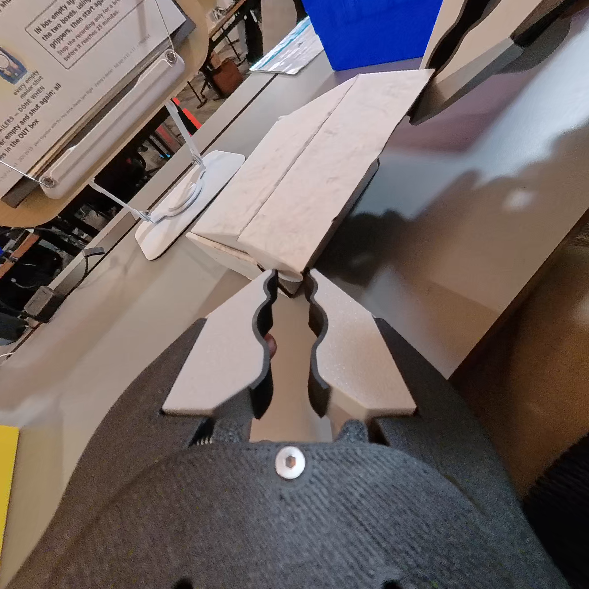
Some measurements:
The scene depth at the surface at (189,32) is 28 centimeters.
The estimated depth of the surface at (181,393) from the camera is 7 centimeters.
Straight-line distance, the surface at (577,414) to the surface at (484,363): 5 centimeters.
